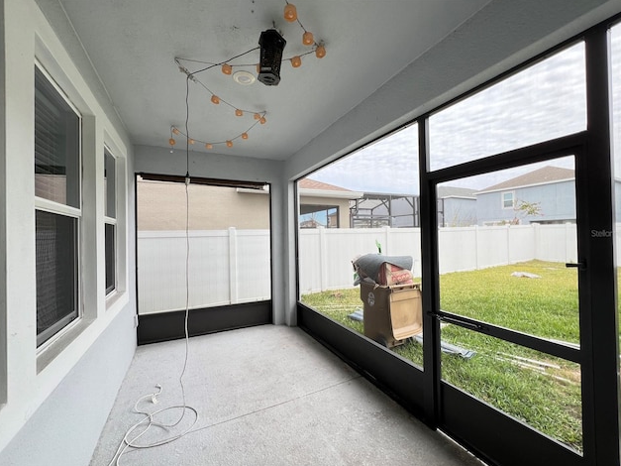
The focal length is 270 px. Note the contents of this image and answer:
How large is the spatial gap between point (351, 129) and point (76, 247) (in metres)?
2.27

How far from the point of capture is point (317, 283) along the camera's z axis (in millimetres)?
3840

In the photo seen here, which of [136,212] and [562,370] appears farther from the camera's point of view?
[136,212]

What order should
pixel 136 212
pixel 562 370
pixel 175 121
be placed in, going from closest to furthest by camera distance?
pixel 562 370 < pixel 175 121 < pixel 136 212

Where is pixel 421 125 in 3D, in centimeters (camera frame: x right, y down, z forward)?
(80, -77, 191)

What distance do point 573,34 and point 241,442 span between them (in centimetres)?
279

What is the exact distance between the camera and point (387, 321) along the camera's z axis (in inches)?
97.1

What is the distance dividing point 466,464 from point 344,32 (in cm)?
256

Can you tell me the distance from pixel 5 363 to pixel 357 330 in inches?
98.2

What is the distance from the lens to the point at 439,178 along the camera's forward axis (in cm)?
182

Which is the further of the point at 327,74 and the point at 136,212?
the point at 136,212

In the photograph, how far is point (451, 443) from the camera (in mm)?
1672

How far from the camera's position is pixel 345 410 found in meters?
2.01

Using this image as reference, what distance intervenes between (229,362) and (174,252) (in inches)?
64.8

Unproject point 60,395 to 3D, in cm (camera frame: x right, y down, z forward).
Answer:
(-118, 76, 127)

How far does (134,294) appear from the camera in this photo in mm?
3162

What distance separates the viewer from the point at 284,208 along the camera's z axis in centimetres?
405

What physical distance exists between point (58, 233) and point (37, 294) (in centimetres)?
38

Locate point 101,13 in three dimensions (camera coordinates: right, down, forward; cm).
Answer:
(-107, -112, 137)

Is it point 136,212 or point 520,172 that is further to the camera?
point 136,212

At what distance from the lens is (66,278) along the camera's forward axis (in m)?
1.58

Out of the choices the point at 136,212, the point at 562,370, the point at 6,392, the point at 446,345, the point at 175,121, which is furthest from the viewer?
the point at 136,212

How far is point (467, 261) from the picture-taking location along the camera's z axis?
1743 mm
